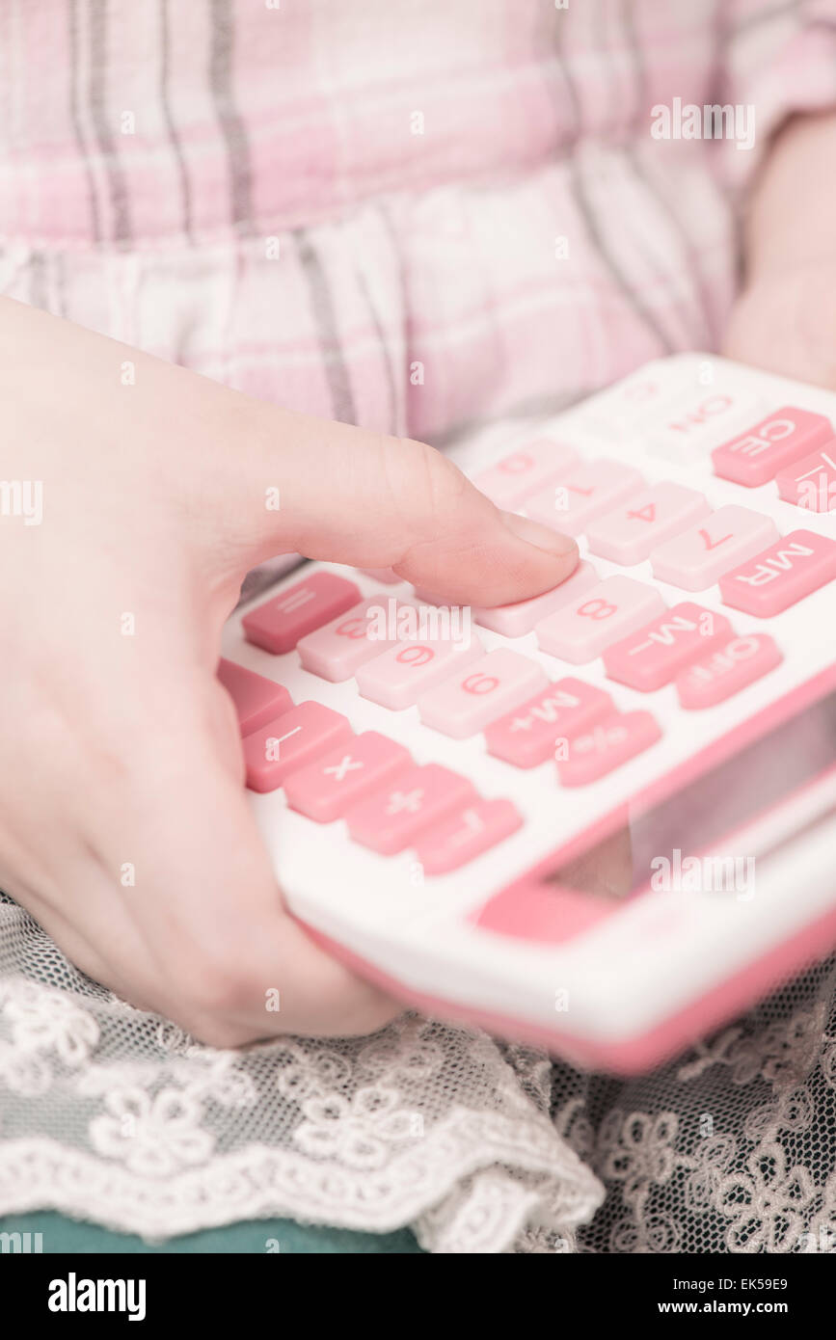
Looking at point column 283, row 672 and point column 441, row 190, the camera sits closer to point column 283, row 672.
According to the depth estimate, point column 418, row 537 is 261 mm from the camera.
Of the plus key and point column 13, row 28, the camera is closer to the plus key.
